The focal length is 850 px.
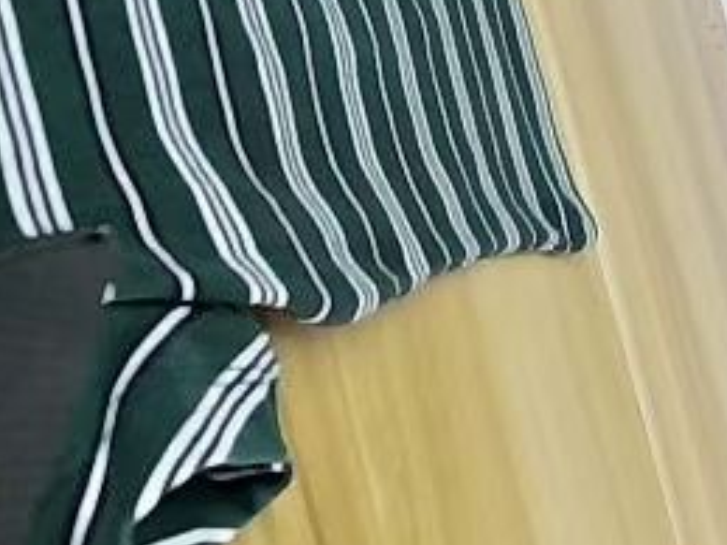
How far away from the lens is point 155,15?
7.98 inches

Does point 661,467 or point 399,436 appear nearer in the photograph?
point 399,436

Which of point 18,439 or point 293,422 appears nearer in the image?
point 18,439

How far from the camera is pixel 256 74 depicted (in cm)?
23.2

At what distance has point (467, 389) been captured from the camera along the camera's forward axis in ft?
0.942

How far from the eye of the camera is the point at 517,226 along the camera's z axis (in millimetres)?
343

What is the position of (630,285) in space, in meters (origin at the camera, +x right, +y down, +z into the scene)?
(0.134, 0.007, 0.419)

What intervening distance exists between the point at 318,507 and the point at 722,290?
0.377 m

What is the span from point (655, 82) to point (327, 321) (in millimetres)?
353

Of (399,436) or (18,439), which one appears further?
(399,436)

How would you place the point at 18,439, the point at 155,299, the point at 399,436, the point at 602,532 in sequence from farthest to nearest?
1. the point at 602,532
2. the point at 399,436
3. the point at 155,299
4. the point at 18,439

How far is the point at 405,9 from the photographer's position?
12.32 inches

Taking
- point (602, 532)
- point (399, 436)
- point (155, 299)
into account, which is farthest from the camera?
point (602, 532)

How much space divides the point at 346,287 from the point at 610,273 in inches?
8.20

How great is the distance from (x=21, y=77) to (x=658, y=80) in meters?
0.420

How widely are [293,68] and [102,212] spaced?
0.300ft

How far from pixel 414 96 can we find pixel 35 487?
0.782 ft

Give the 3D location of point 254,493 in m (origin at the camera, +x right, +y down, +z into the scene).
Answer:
(-0.023, 0.046, 0.190)

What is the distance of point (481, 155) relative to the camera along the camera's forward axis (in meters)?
0.334

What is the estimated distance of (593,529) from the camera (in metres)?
0.334

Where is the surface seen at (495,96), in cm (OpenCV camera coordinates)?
(5.6, -7.5, 35.4)

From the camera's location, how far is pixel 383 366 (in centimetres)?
25.3

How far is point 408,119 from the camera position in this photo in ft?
0.982
